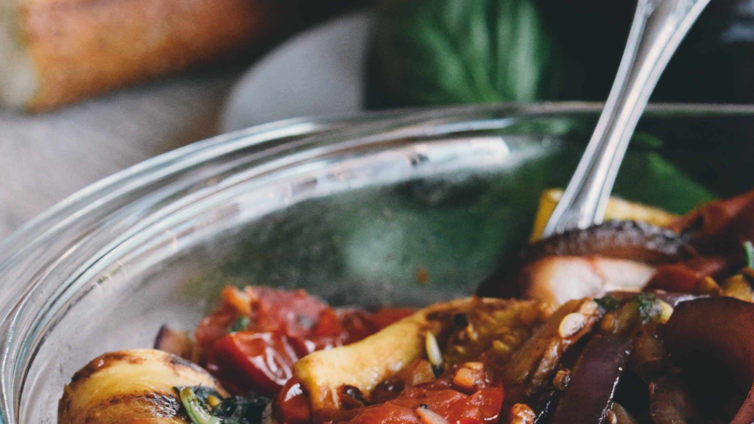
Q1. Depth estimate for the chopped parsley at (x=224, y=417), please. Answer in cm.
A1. Approx. 31.6cm.

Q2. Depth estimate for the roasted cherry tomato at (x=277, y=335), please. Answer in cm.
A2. Approx. 34.9cm.

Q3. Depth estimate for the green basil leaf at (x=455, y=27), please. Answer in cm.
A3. Approx. 49.2cm.

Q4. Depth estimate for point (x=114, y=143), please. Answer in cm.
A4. Approx. 55.2cm.

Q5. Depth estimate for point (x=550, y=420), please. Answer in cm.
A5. Approx. 30.0cm.

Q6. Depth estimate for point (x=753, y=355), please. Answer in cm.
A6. Approx. 29.4cm.

